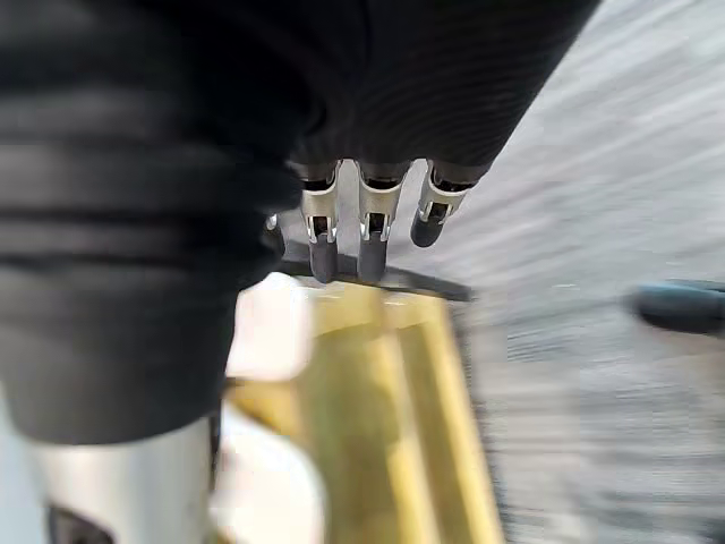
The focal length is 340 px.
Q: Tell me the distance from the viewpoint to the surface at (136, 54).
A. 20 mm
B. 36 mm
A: B. 36 mm
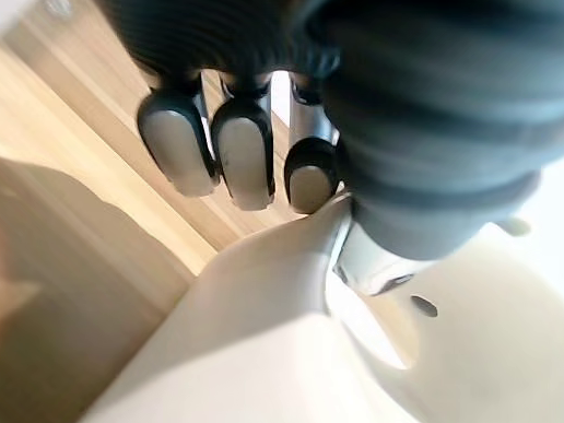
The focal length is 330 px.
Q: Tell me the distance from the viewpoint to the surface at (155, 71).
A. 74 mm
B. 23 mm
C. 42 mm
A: A. 74 mm
